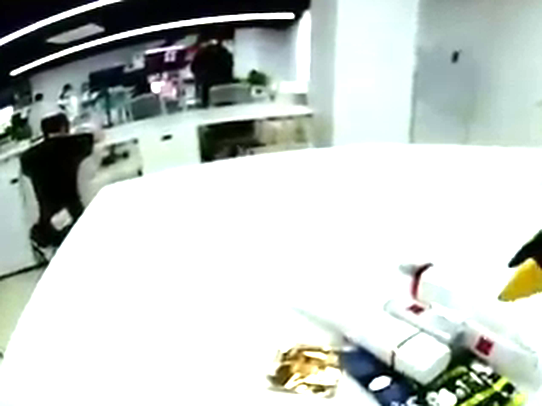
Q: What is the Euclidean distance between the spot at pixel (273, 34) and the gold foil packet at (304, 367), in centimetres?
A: 601cm
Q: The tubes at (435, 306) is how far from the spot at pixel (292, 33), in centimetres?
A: 604cm
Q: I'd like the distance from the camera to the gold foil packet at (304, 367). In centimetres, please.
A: 30cm
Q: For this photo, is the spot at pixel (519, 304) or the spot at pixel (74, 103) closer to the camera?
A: the spot at pixel (519, 304)
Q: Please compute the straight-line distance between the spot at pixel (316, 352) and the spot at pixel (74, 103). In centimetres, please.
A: 572cm
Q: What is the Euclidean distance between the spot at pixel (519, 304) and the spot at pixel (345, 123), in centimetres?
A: 263cm
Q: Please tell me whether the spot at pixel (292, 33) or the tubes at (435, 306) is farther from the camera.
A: the spot at pixel (292, 33)
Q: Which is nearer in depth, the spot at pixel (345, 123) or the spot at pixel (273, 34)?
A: the spot at pixel (345, 123)
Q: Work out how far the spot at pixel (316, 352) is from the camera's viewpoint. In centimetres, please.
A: 32cm
